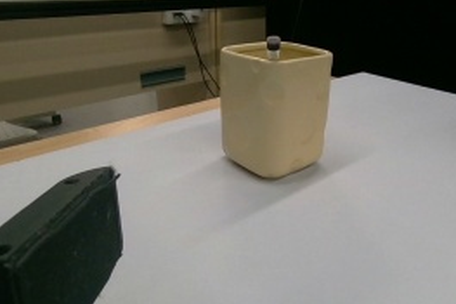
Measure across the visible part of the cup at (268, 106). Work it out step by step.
Real size ≈ 9.7 cm
Opposite edges: (220, 103), (326, 110)
Apparent size = √((326 - 220)² + (110 - 103)²) = 106 px
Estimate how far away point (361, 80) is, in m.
0.677
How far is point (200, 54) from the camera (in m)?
1.665
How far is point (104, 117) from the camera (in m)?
2.111
